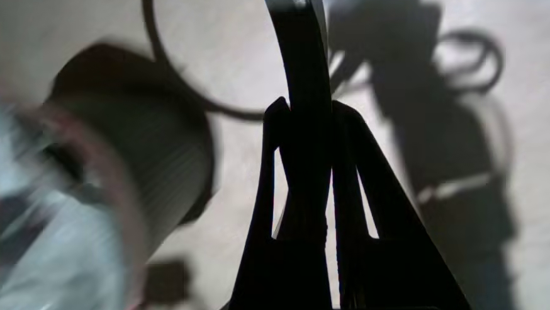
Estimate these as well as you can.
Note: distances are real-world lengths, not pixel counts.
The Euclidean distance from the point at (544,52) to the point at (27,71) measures 0.709 m.
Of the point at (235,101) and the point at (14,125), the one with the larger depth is the point at (235,101).
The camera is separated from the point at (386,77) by 0.495 m.
